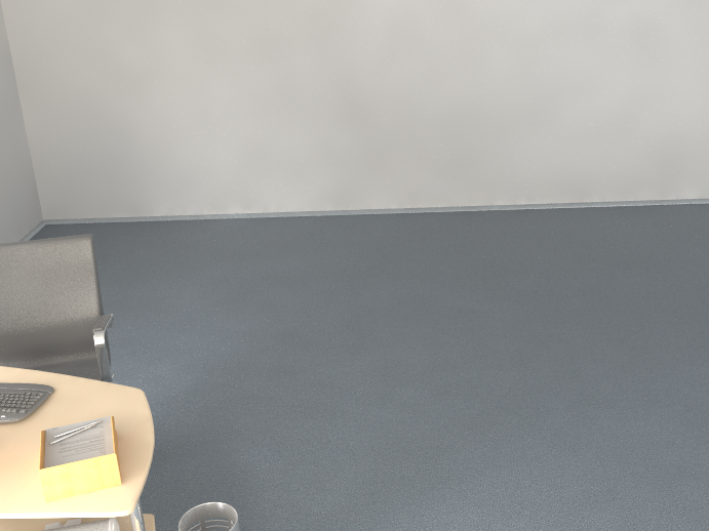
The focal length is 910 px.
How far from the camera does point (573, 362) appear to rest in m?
4.85

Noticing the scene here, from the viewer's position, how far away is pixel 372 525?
375cm

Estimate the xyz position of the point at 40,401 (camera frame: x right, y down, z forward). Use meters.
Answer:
(-1.14, 0.49, 3.36)

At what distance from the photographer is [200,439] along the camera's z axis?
14.5 feet

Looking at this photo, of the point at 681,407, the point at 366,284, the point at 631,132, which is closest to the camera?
the point at 681,407

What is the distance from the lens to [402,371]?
4.88 m

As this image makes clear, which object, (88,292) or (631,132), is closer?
(88,292)

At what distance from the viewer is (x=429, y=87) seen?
6.77 metres

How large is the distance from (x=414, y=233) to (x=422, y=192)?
0.50m

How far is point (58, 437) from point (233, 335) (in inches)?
93.7

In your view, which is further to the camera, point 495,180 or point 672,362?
point 495,180

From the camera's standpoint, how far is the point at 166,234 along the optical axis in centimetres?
705

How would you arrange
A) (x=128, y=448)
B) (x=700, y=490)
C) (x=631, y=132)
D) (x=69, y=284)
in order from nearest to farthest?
1. (x=128, y=448)
2. (x=700, y=490)
3. (x=69, y=284)
4. (x=631, y=132)

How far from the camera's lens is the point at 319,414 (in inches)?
179

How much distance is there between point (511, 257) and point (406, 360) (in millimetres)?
1553

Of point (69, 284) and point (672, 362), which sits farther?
point (672, 362)

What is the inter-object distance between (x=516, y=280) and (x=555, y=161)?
1.48 m

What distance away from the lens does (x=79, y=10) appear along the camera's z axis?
6746 mm

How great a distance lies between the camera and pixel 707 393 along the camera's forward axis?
4482 mm

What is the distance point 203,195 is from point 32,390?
12.9ft

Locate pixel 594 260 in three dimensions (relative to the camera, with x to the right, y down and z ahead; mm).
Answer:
(1611, -31, 6055)

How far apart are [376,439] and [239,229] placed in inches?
122

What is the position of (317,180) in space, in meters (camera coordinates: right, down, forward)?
(-0.29, -0.67, 7.13)
